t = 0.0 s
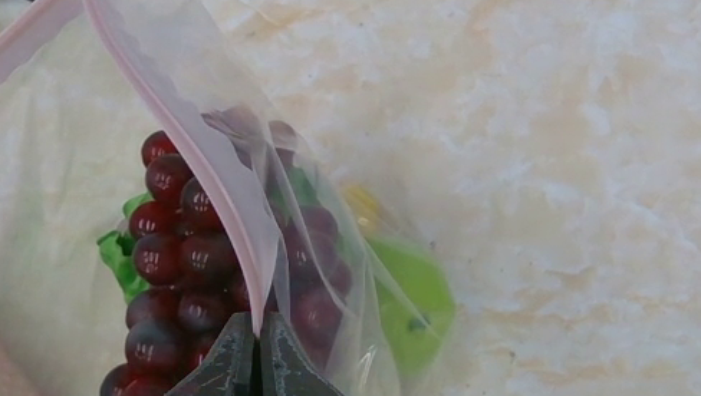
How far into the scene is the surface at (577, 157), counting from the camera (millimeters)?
419
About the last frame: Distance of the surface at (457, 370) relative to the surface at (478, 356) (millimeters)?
16
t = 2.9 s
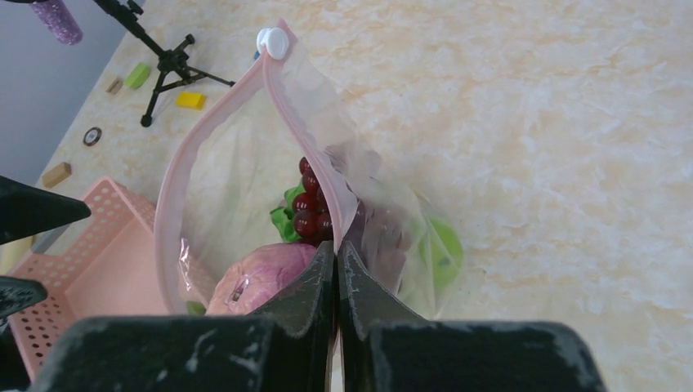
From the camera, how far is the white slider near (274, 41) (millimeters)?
179
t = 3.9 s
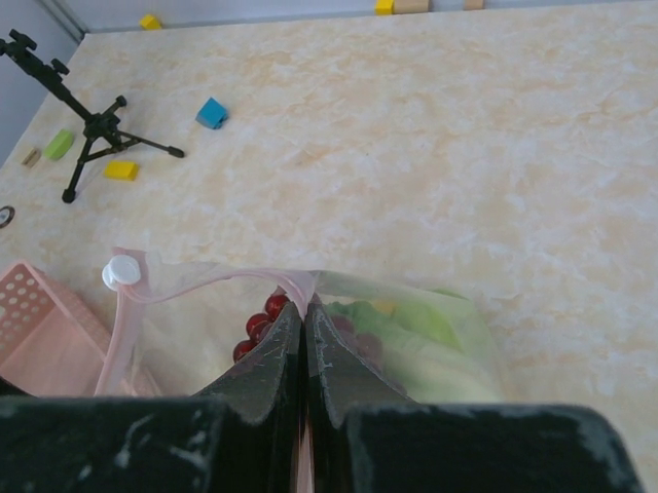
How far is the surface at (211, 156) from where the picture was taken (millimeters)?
610
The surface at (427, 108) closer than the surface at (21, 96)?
yes
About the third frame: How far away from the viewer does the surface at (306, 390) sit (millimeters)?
108
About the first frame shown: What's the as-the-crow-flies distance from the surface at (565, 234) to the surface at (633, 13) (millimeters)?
164
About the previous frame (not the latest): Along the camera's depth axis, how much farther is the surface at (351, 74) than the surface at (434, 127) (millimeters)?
71
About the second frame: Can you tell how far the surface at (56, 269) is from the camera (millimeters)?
511
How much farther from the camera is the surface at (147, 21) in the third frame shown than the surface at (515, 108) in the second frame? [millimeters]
359
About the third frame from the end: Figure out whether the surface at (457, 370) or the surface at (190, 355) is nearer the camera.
surface at (190, 355)
